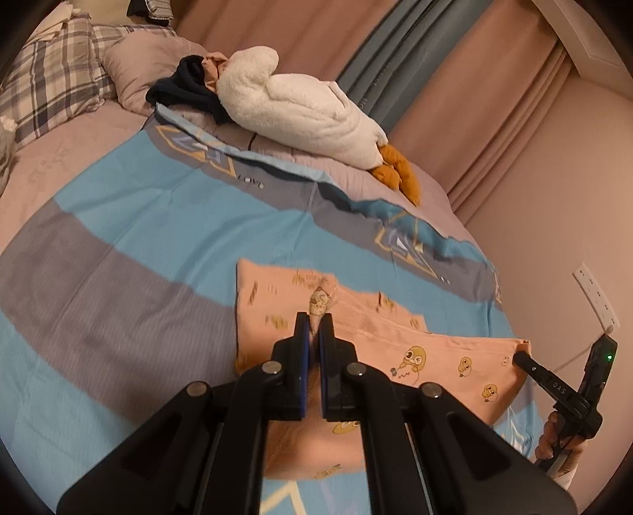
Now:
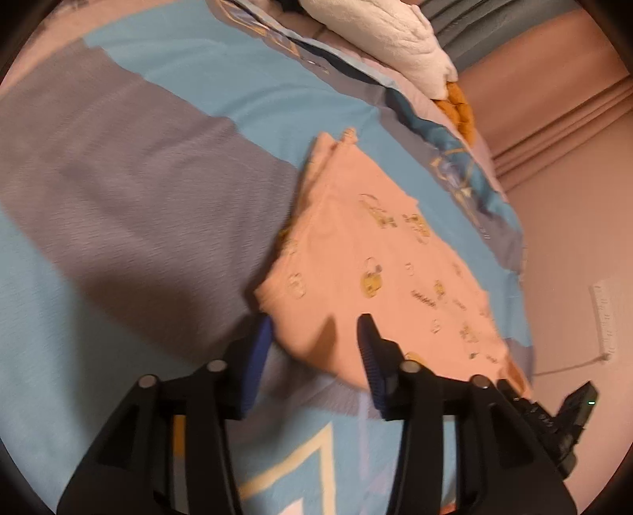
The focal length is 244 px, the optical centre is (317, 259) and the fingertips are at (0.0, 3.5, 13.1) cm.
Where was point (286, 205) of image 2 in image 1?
[237, 342]
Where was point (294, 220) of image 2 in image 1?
[241, 352]
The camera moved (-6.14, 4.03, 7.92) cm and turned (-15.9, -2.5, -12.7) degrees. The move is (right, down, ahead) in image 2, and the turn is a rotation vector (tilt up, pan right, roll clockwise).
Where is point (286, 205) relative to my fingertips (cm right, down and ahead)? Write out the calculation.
Same point in image 1: (237, 342)
Lens distortion: too large to triangulate
Depth by eye ~ 17.9 cm
Right of the camera = (x - centre x) * depth / focal length = (286 - 317) * 17.9 / 244 = -2.3 cm
Down from the camera = (y - centre y) * depth / focal length = (205 - 259) * 17.9 / 244 = -4.0 cm
Offset = (right, down, depth) - fingertips = (-2.3, -4.0, 17.9) - (0.0, 3.5, 13.1) = (-2.3, -7.5, 4.8) cm
Between the fingers? no
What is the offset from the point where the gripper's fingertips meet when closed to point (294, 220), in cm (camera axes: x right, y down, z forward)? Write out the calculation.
Same point in image 1: (241, 352)
Lens distortion: too large to triangulate
Depth by eye ~ 15.6 cm
Right of the camera = (x - centre x) * depth / focal length = (294 - 317) * 15.6 / 244 = -1.5 cm
Down from the camera = (y - centre y) * depth / focal length = (220 - 259) * 15.6 / 244 = -2.5 cm
Offset = (right, down, depth) - fingertips = (-1.5, -2.5, 15.6) - (0.0, 3.5, 13.1) = (-1.5, -6.0, 2.5) cm
Between the fingers? no
